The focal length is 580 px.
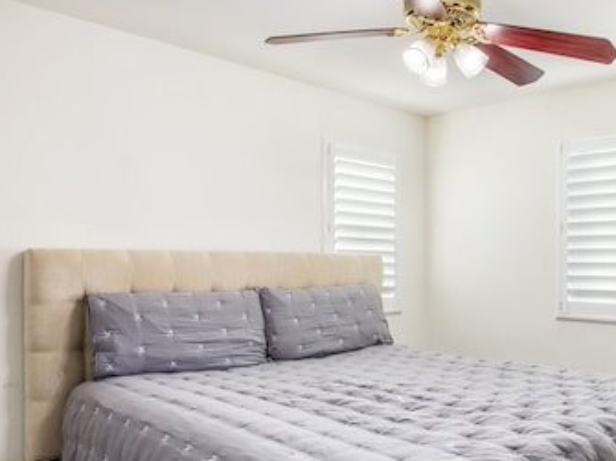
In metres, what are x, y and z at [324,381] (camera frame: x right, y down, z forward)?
(0.08, 0.68, 2.59)

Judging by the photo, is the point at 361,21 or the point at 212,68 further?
the point at 212,68

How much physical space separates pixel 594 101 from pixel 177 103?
261 centimetres

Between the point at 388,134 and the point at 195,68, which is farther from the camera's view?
the point at 388,134

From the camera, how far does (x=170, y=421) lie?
2005 millimetres

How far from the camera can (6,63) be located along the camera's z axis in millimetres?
3014

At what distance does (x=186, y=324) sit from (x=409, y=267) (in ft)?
7.08

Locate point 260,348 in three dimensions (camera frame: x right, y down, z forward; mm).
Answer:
(-242, 636, 3166)

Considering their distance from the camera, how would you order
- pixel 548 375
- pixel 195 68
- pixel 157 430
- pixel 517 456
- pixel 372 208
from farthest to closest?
pixel 372 208
pixel 195 68
pixel 548 375
pixel 157 430
pixel 517 456

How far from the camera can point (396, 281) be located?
4.51m

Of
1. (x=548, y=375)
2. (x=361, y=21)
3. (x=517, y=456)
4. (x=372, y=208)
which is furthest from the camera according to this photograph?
(x=372, y=208)

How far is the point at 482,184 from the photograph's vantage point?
437 cm

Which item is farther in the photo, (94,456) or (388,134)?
(388,134)

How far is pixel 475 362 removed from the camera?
9.54 ft

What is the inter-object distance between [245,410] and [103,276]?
1.32m

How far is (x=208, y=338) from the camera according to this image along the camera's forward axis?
301 centimetres

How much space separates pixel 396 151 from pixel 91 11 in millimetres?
2301

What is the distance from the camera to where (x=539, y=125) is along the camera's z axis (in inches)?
157

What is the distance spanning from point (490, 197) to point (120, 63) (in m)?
2.60

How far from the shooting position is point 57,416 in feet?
9.42

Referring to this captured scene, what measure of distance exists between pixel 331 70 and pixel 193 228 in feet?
4.29

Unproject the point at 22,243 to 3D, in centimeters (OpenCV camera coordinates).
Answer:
(-130, 8, 298)

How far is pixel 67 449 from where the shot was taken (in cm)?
263
